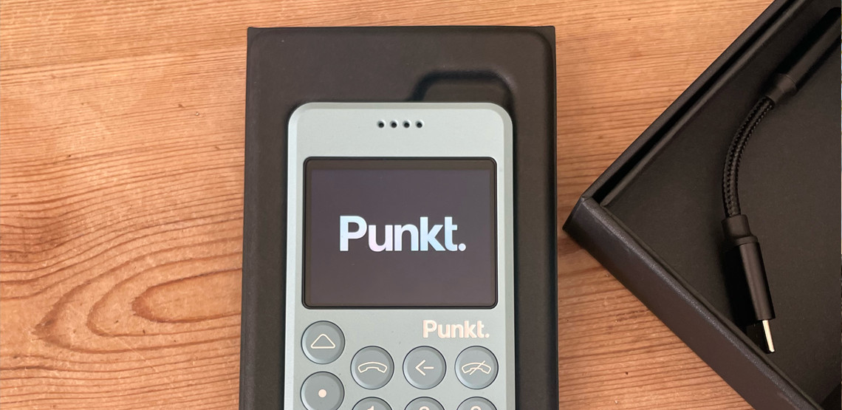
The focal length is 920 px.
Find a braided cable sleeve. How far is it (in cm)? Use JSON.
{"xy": [738, 155], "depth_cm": 21.0}
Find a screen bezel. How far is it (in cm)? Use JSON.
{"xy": [398, 165], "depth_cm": 21.0}
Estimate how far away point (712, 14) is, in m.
0.231
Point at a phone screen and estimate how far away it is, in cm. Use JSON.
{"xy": [399, 233], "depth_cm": 20.7}
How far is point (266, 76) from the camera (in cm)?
21.4
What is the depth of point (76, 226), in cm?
22.3
